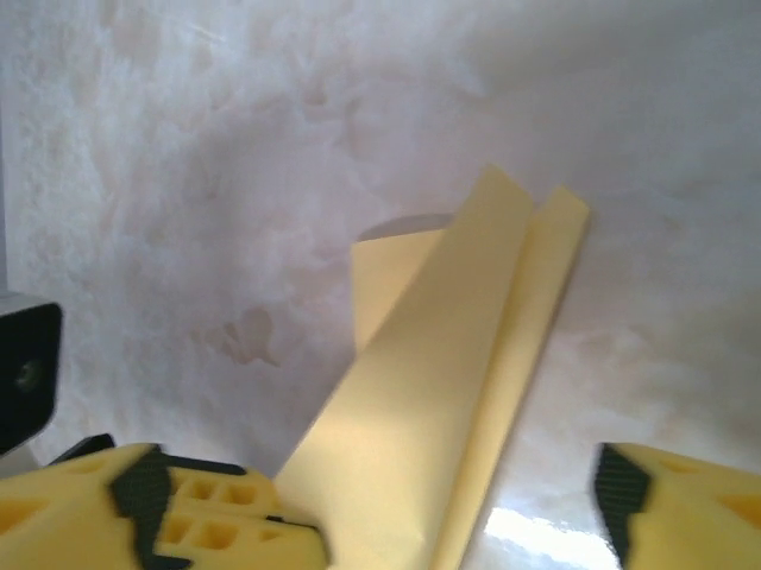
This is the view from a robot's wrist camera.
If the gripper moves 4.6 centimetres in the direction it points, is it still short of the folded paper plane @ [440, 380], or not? nope
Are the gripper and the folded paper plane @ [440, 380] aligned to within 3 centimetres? yep
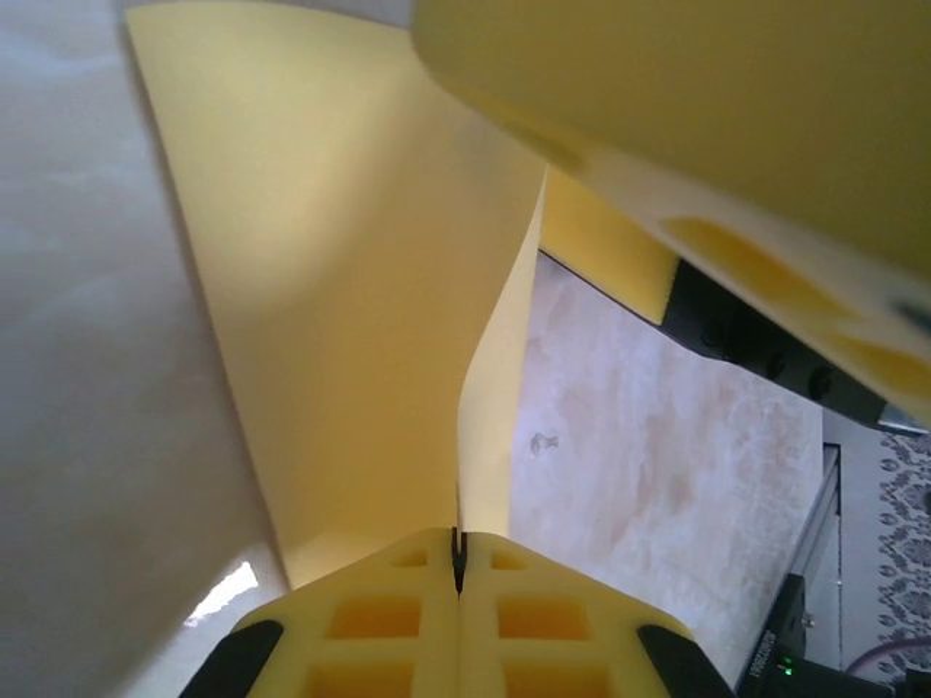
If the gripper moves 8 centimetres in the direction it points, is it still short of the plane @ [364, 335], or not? nope
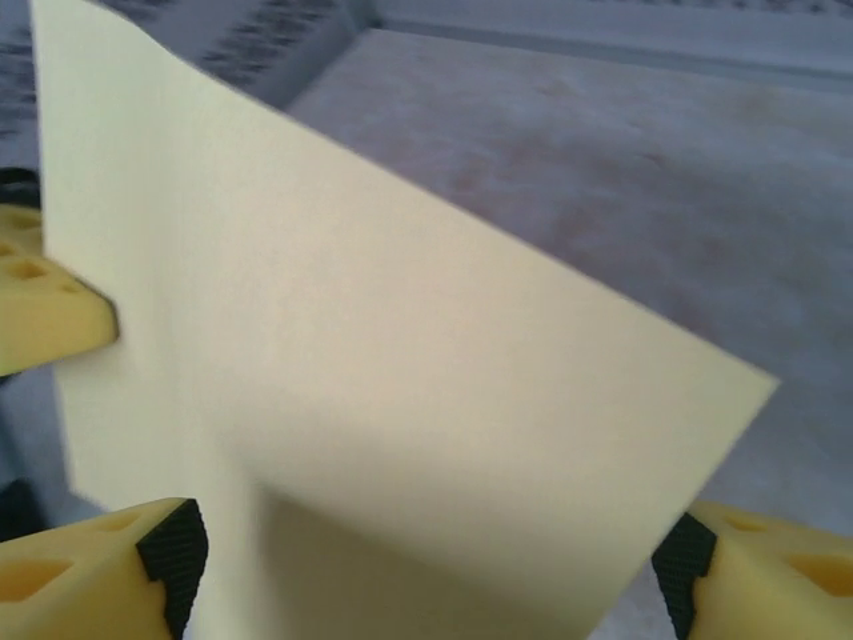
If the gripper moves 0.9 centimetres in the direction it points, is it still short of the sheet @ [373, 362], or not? yep
